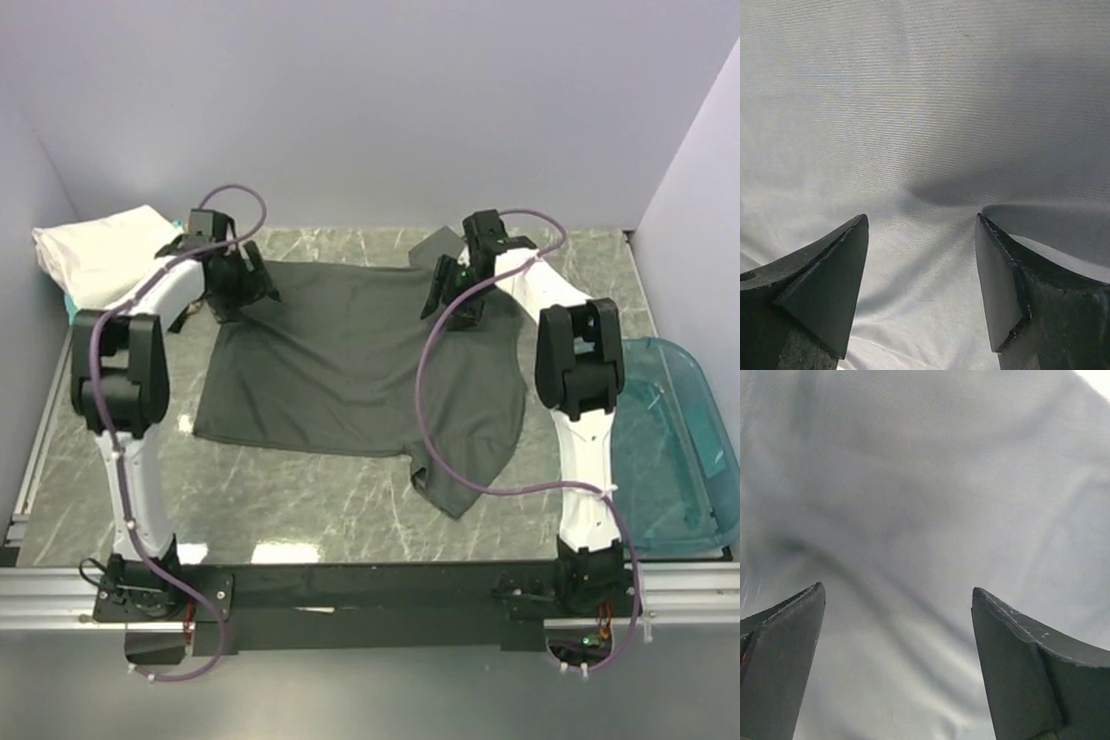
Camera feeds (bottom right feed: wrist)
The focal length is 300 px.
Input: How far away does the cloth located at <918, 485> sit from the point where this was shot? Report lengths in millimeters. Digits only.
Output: 184
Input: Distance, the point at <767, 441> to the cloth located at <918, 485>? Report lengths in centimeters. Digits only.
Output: 8.5
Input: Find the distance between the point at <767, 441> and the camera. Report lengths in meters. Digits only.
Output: 0.138
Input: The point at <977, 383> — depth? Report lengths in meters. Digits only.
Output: 0.176
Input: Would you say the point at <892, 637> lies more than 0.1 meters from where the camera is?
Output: Yes.
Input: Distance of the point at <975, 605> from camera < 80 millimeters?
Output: No.
